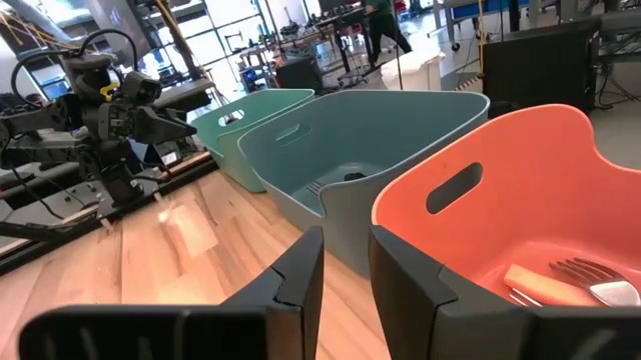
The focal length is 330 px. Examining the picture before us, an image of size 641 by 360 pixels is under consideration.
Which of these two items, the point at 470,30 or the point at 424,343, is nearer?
the point at 424,343

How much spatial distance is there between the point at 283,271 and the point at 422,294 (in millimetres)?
30

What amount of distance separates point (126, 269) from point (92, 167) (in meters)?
0.263

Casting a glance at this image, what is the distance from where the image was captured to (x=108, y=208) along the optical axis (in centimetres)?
65.1

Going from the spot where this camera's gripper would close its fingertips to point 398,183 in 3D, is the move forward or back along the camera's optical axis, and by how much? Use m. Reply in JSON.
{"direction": "forward", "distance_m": 0.105}

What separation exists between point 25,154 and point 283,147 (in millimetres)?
577

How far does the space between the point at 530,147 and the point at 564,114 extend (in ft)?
0.101

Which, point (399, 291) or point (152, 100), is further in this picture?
point (152, 100)

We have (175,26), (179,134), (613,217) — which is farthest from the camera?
(175,26)

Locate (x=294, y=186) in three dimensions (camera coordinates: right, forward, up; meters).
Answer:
(-0.035, 0.490, -0.007)

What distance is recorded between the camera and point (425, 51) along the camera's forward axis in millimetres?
2322

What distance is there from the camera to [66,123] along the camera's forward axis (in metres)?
0.563

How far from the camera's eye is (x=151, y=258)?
0.470 meters

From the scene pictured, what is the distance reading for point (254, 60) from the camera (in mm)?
4981

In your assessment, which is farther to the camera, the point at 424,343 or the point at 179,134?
the point at 179,134

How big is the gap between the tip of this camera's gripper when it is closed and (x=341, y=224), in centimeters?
16.0

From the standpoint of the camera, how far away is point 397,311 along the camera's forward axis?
0.082m

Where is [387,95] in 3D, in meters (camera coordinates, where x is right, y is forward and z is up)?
(0.088, 0.411, 0.109)

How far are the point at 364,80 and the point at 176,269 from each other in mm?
4418

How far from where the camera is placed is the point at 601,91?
2037 mm

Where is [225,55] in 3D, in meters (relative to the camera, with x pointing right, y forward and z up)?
(-1.377, 4.842, 1.892)

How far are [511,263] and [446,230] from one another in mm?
74

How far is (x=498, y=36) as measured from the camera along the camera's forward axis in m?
2.153

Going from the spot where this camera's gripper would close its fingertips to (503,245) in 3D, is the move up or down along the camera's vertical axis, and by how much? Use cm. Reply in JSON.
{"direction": "down", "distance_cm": 3.5}

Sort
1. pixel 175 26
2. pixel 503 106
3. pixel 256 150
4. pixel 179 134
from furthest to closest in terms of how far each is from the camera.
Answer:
pixel 503 106, pixel 175 26, pixel 179 134, pixel 256 150

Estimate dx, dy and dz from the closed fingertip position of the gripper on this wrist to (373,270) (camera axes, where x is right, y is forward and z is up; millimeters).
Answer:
(7, -8, -9)

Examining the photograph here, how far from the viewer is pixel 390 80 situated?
2285 mm
